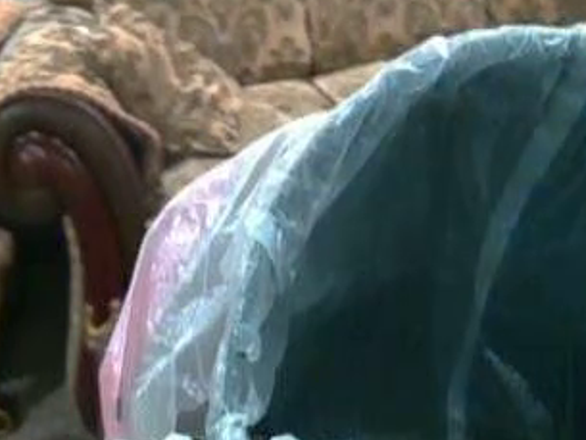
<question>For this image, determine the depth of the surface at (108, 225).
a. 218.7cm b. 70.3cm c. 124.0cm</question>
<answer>c. 124.0cm</answer>
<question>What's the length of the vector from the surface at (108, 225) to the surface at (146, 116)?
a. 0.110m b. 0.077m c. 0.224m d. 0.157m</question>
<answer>c. 0.224m</answer>
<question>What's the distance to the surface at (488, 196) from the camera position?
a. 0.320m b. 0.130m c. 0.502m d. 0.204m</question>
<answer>a. 0.320m</answer>
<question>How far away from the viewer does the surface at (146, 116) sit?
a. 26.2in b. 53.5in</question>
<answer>b. 53.5in</answer>
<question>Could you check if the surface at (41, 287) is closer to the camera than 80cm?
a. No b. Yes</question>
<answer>a. No</answer>
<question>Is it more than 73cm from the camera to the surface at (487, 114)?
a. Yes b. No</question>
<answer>b. No</answer>
